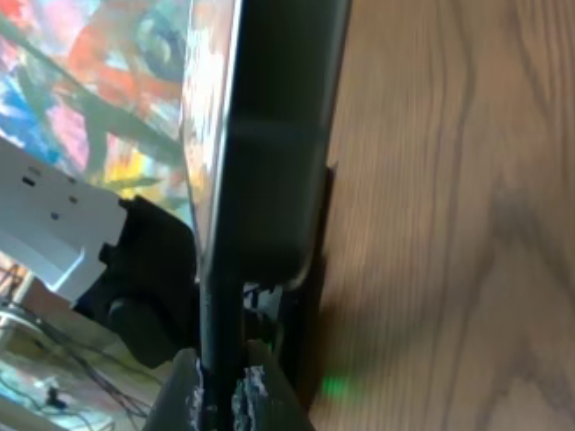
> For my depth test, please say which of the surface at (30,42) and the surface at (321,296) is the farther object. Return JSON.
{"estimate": "surface at (30,42)"}
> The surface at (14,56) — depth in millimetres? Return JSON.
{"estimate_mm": 1006}
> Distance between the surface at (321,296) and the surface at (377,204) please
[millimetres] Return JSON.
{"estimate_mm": 86}
